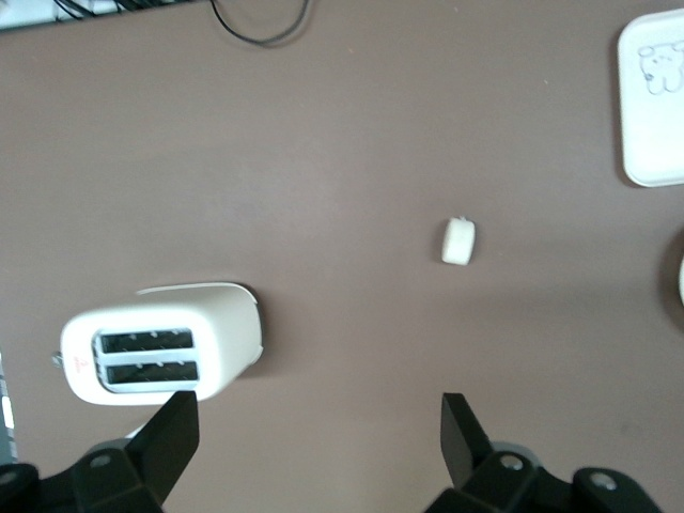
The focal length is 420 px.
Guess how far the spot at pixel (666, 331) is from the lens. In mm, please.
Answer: It's 584 millimeters away.
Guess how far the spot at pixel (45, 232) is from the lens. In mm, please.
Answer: It's 696 millimeters away.
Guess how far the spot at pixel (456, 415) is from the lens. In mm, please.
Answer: It's 131 millimeters away.
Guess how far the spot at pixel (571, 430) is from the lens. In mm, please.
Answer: It's 617 millimeters away.
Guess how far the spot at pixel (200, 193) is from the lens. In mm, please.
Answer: It's 652 millimeters away.
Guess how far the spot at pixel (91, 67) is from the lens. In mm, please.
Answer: It's 653 millimeters away.
